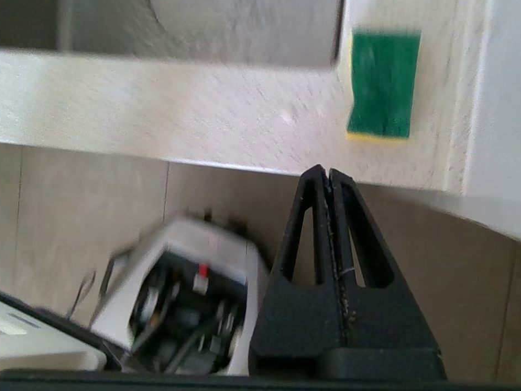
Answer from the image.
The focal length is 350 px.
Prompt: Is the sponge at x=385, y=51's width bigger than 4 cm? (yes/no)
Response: yes

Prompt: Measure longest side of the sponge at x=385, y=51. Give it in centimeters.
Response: 9.8 cm.

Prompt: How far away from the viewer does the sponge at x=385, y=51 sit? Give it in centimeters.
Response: Around 33.0 cm.

